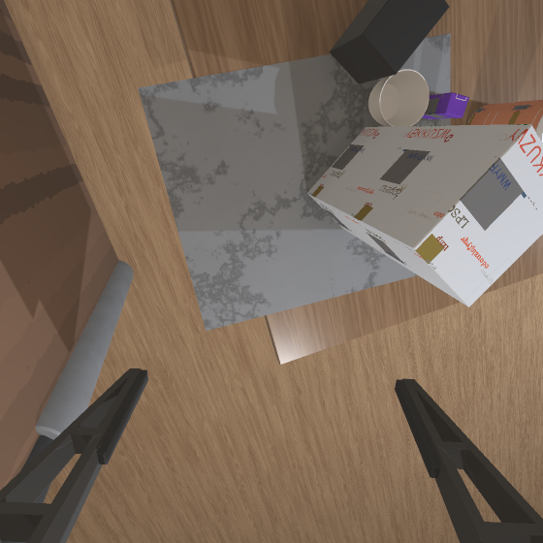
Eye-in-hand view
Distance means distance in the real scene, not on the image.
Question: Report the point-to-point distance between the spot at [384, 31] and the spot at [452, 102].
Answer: 12.1 cm

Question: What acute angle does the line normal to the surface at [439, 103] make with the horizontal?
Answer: 0 degrees

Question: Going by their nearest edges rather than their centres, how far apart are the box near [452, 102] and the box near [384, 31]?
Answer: 7.3 cm

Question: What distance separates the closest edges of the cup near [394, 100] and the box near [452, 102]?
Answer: 1.4 cm

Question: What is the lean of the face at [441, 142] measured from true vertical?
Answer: 0 degrees

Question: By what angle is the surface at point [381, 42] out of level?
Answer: 0 degrees

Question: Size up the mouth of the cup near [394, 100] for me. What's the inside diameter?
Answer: 6.0 cm

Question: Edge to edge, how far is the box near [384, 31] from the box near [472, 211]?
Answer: 5.1 cm

